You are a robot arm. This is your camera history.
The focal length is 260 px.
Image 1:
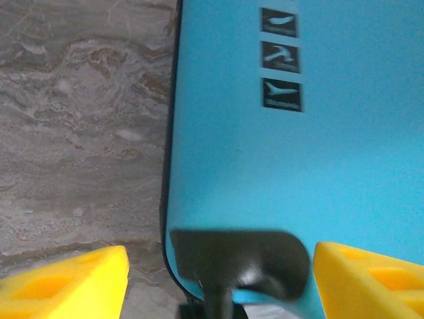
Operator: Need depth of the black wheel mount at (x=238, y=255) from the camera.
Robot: 130 mm
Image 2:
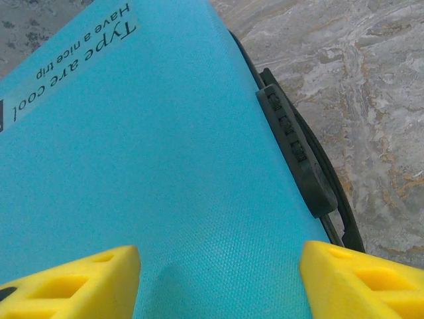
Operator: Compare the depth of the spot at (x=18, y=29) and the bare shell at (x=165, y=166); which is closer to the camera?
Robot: The bare shell at (x=165, y=166)
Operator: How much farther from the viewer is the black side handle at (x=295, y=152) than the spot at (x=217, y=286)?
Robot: 23 mm
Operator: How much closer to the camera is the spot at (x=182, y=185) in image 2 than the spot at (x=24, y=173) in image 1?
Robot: 194 mm
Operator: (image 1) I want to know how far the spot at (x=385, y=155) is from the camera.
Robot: 164 mm
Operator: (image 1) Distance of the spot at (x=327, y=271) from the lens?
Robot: 82 mm
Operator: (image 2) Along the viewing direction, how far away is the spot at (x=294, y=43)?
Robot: 328 mm
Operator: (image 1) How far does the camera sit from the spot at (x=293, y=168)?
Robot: 149 mm
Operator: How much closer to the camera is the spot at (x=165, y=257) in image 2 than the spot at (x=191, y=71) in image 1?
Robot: 41 mm
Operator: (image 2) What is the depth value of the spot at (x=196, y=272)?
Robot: 104 mm
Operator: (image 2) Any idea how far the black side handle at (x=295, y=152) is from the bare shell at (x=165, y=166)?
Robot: 61 mm
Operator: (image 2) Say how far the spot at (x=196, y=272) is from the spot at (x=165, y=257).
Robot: 16 mm
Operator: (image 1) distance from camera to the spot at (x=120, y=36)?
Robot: 387 mm
